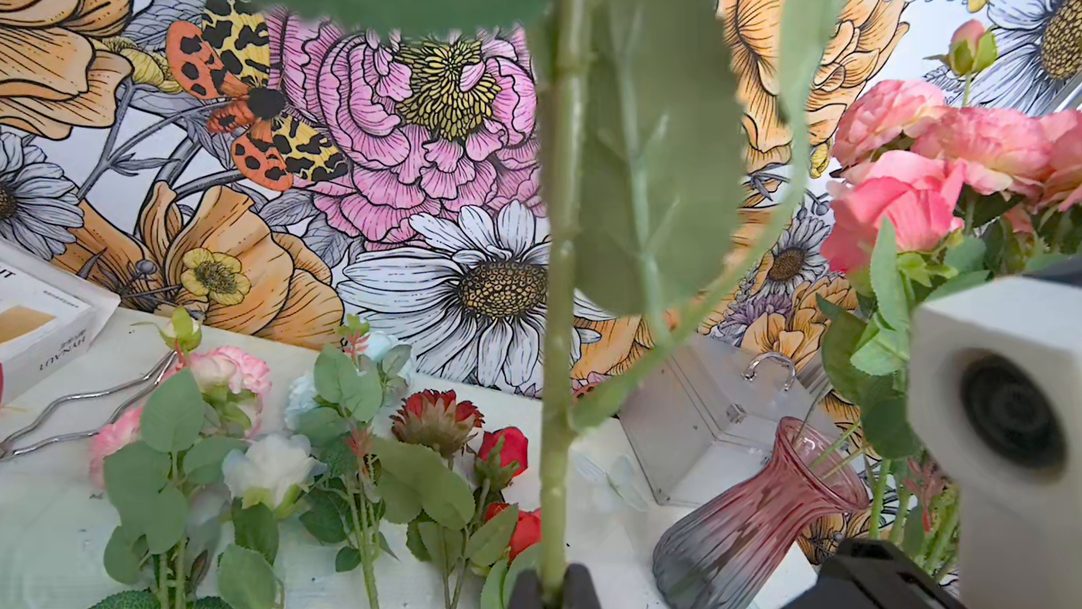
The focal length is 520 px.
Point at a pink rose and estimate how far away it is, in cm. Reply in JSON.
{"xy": [908, 189], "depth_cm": 30.2}
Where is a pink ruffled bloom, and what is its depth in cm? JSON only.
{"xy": [897, 108], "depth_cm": 35.4}
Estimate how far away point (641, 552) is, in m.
0.59
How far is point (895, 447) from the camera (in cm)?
30.8
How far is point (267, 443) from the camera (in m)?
0.38
